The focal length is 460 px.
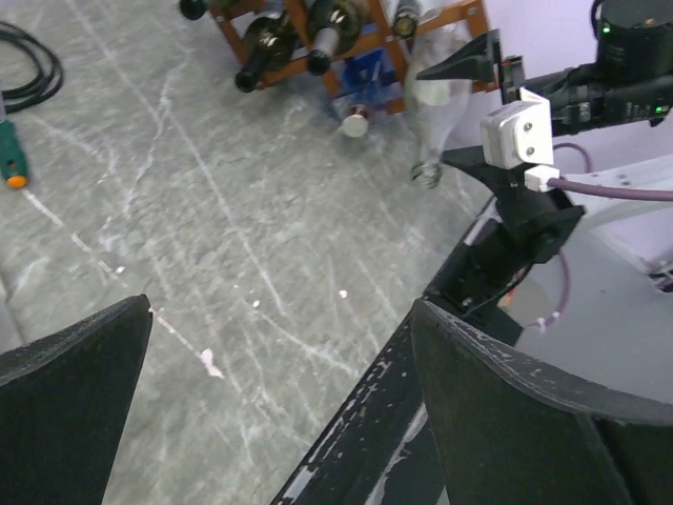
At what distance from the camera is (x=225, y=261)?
19.48 inches

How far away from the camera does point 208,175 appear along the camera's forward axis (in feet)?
1.837

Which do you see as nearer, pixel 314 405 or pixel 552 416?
pixel 552 416

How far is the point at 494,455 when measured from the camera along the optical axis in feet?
0.299

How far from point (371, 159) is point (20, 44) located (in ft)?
1.673

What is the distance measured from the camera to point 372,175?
0.681m

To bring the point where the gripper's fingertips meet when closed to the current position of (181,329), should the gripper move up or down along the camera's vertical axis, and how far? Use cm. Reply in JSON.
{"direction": "down", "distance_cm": 5.7}

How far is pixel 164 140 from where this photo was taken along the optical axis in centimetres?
56.7

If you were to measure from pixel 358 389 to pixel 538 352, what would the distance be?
0.861ft

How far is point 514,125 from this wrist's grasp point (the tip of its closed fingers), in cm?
28.9

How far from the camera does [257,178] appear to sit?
0.588 m

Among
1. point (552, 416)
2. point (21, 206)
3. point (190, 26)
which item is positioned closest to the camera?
point (552, 416)

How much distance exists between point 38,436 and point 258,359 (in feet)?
1.213

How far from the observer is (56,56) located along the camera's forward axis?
0.577m

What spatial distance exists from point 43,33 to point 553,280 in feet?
2.655

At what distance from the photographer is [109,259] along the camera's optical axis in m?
0.443

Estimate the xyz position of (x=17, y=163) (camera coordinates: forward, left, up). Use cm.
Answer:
(43.9, 33.0, 9.2)

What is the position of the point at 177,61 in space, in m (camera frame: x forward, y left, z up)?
(0.671, 0.243, 0.291)

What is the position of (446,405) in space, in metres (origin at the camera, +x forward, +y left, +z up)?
(0.119, -0.028, -0.039)

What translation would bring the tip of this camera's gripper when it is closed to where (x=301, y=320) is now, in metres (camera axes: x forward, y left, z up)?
(0.339, 0.020, -0.055)

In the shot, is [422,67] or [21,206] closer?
[21,206]

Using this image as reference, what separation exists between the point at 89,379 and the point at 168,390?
31.9cm

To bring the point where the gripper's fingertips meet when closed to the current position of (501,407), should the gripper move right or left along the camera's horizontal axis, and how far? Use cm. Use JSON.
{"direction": "right", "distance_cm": 5.0}

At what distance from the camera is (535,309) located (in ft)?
2.079

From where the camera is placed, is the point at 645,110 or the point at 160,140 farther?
the point at 160,140

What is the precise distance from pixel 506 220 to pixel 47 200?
0.516 meters

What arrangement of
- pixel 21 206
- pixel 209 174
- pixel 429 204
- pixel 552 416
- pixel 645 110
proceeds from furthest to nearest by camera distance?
pixel 429 204, pixel 209 174, pixel 21 206, pixel 645 110, pixel 552 416
